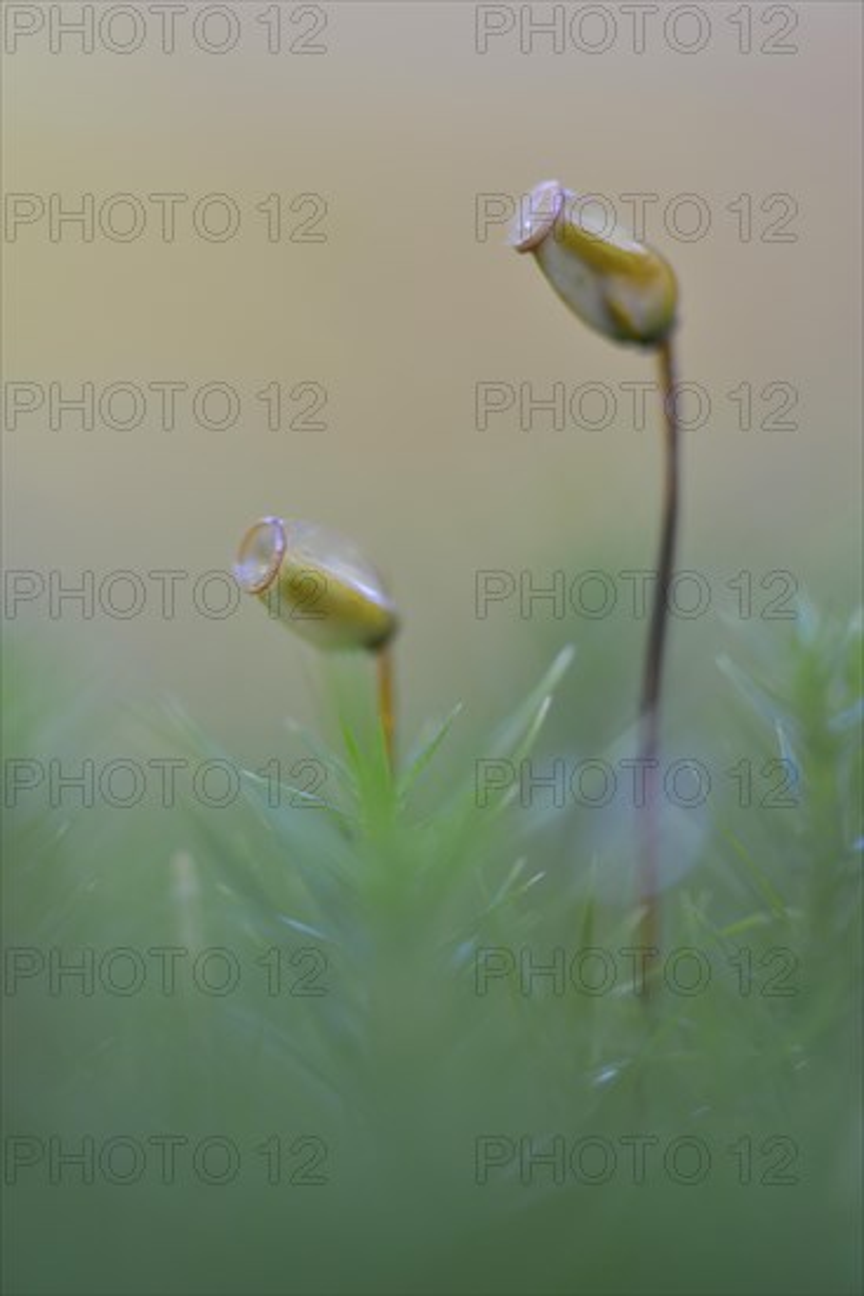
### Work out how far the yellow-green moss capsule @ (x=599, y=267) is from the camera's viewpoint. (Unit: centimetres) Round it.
~6 centimetres

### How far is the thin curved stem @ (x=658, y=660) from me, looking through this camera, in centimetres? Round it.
~6 centimetres

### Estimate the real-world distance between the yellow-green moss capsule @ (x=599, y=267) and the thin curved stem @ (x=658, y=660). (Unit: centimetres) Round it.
~1 centimetre

